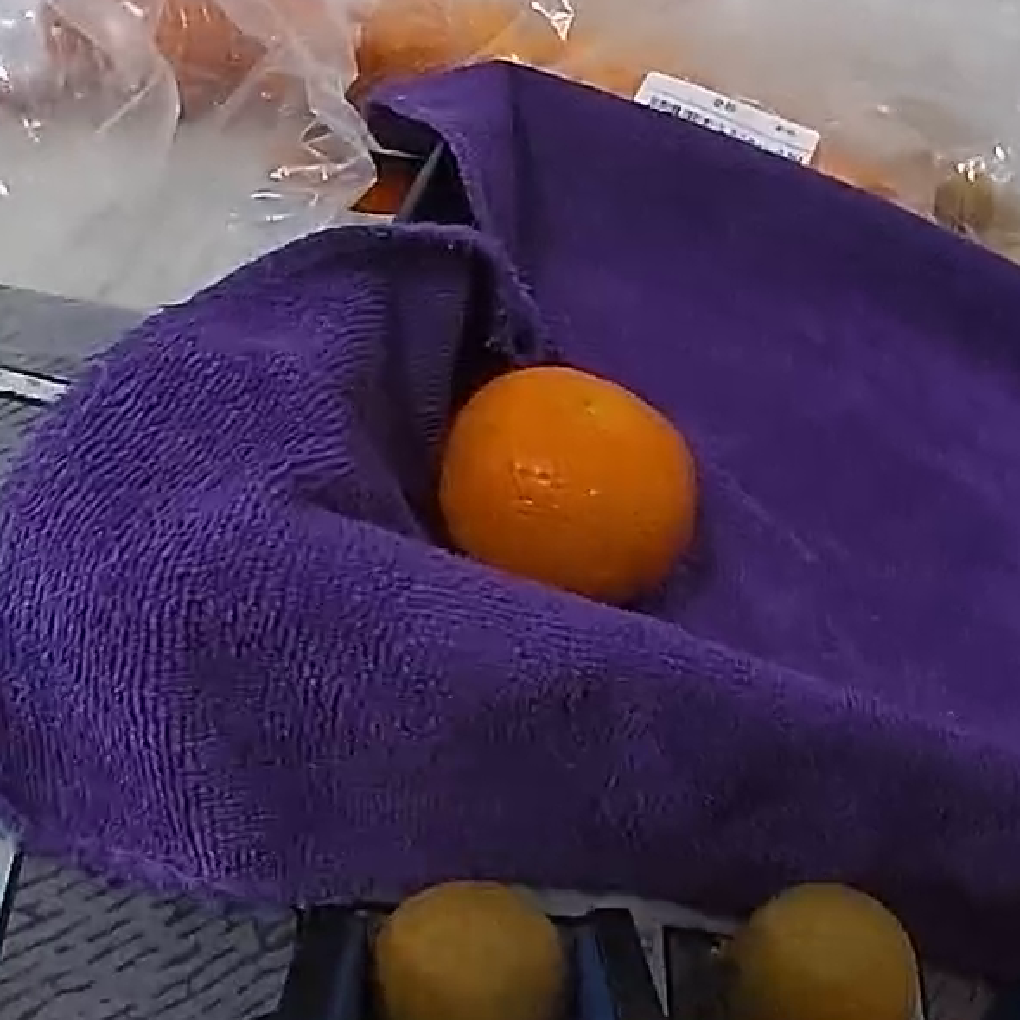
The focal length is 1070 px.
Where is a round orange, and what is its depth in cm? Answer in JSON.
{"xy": [564, 479], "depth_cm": 15.1}
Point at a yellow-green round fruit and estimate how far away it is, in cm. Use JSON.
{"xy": [823, 963], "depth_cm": 11.7}
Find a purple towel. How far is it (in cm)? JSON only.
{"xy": [1015, 635], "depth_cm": 20.0}
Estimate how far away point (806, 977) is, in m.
0.117
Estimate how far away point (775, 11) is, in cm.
30.0
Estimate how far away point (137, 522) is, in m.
0.112
